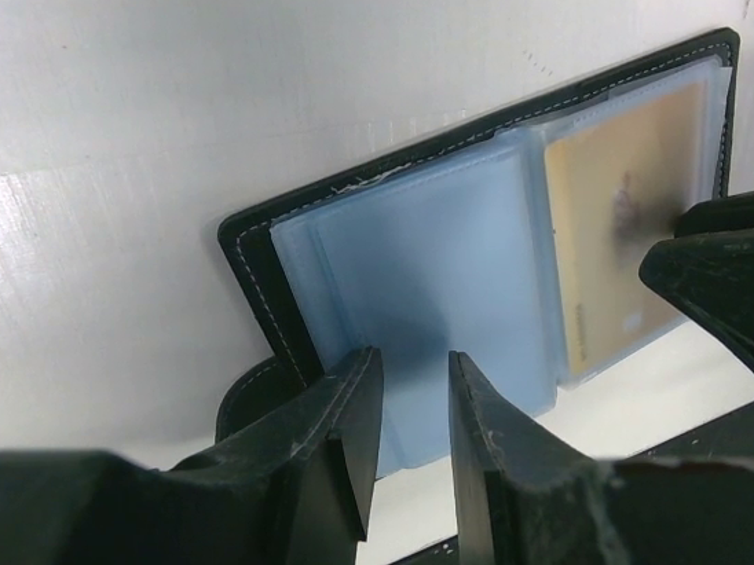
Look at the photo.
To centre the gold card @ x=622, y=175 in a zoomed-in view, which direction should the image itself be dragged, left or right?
Left

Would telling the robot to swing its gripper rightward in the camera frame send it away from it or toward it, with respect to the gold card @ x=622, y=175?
Toward it

